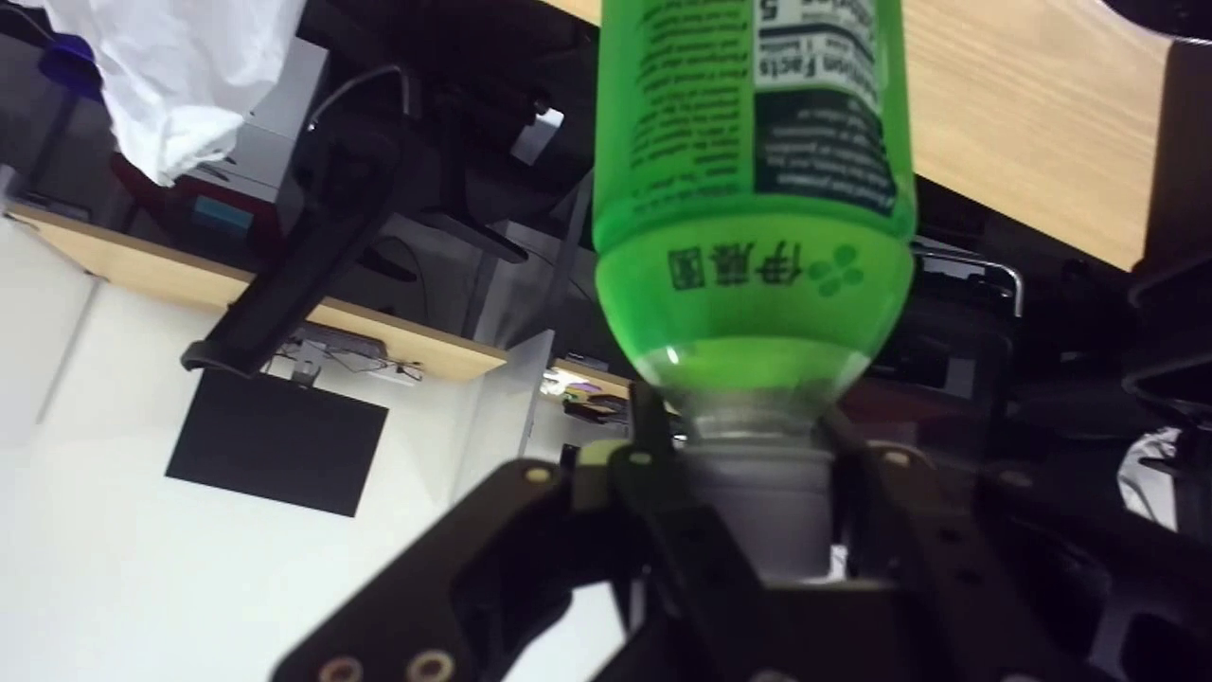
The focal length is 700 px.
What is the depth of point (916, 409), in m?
1.800
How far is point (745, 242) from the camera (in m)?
0.134
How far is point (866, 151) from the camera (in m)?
0.137
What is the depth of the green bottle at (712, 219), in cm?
14.4
